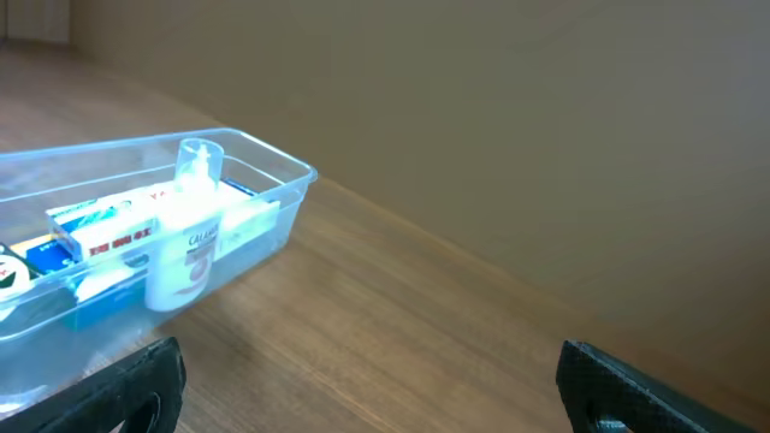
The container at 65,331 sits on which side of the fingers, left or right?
Left!

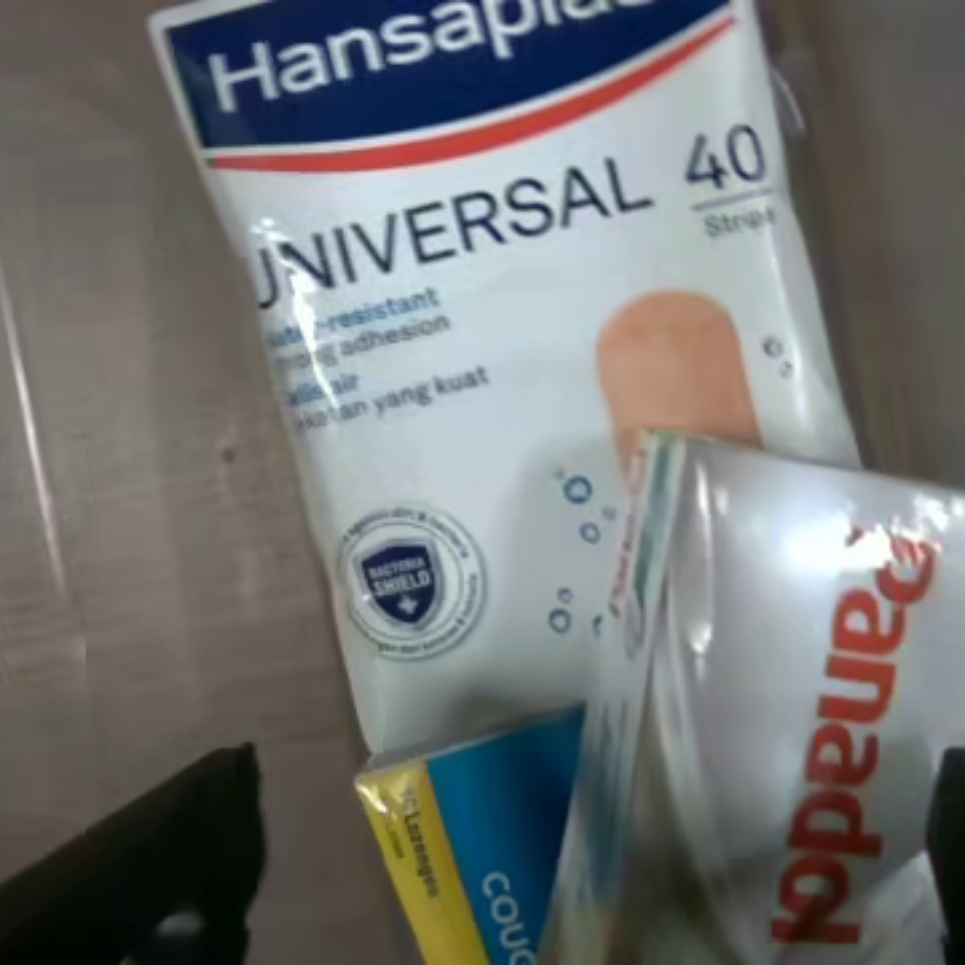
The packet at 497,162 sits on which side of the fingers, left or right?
Left!

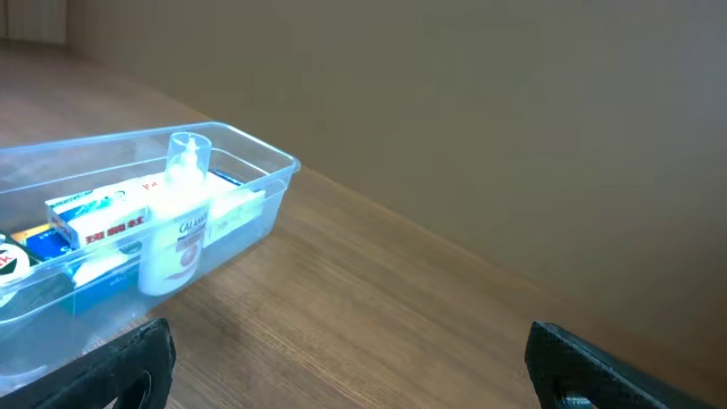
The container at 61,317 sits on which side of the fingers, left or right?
Left!

